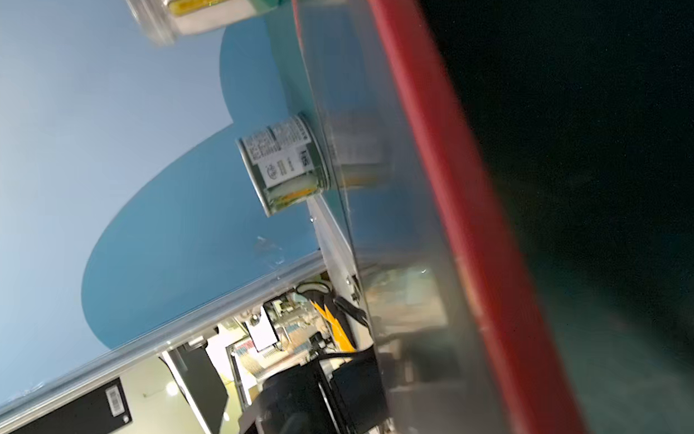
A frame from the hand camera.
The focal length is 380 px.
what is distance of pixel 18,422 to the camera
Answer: 64.3 centimeters
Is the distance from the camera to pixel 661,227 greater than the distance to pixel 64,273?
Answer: No
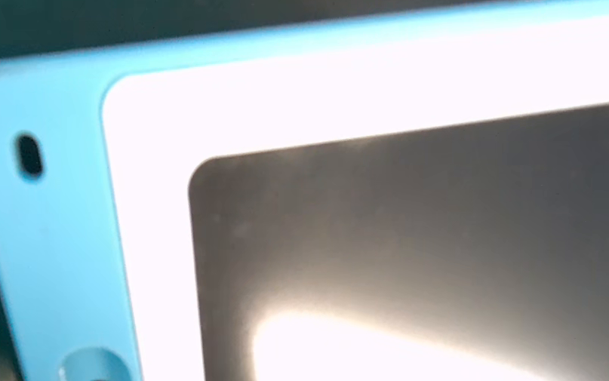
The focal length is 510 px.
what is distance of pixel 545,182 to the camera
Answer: 8.2 centimeters
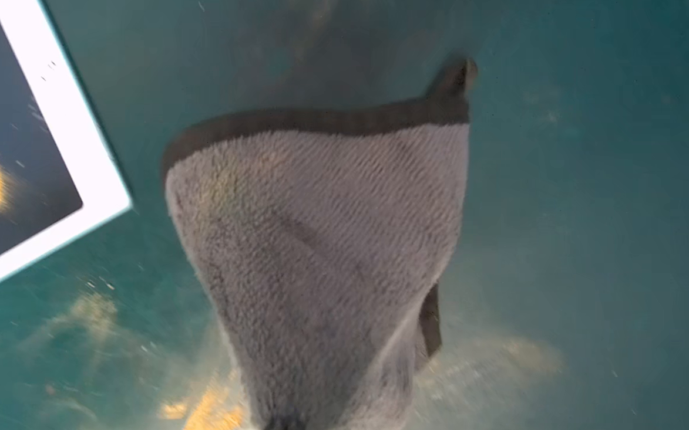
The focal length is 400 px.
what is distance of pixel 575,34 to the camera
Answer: 25.8 centimeters
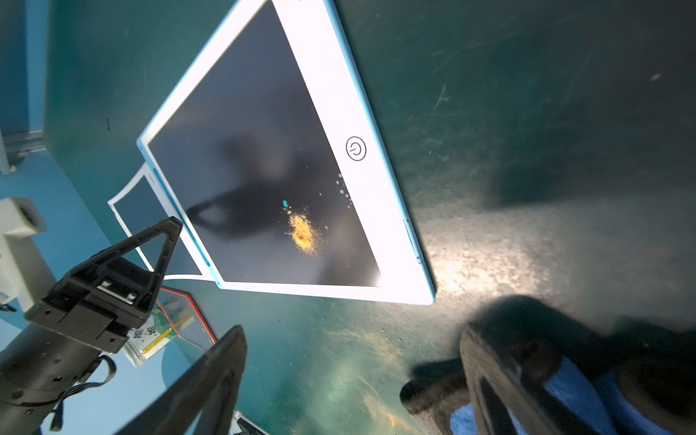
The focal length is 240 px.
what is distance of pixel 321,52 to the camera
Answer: 12.3 centimeters
